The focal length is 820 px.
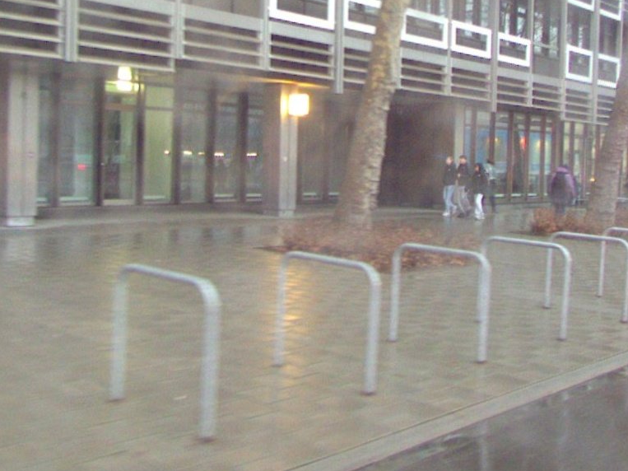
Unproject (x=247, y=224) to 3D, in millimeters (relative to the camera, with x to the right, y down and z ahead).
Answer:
(-1417, -224, 17138)

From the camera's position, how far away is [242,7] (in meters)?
18.1

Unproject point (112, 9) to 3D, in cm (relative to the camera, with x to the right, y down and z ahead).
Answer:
(-374, -402, 1461)

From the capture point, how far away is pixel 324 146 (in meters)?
25.8

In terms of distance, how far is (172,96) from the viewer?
2101cm

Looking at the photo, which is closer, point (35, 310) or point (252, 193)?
point (35, 310)

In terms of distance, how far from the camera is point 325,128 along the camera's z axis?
25.8 m

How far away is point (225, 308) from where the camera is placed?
817 centimetres

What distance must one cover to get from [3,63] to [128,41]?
2549 mm

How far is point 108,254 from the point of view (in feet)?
37.4

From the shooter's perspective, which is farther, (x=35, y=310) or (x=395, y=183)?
(x=395, y=183)

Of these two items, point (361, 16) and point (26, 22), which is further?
point (361, 16)

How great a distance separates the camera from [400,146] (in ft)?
87.8

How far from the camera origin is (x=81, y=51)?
14.2 m

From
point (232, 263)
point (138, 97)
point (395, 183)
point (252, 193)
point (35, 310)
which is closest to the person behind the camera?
point (35, 310)

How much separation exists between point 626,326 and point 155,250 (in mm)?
6446

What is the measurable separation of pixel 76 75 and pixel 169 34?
4.38 m

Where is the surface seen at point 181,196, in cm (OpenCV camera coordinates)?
(-346, -98, 2103)

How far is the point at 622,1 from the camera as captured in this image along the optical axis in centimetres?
3211

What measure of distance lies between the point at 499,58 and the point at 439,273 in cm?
1495

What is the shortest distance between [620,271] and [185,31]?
30.7 feet

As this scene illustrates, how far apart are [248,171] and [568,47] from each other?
12.6 metres

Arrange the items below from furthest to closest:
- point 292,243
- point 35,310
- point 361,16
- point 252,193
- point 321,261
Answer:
point 252,193 → point 361,16 → point 292,243 → point 321,261 → point 35,310
